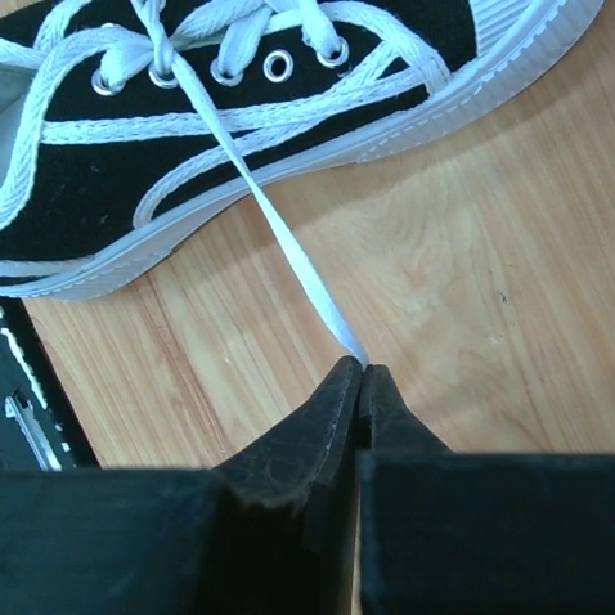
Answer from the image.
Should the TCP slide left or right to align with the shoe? left
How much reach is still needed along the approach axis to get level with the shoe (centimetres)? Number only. 4.2
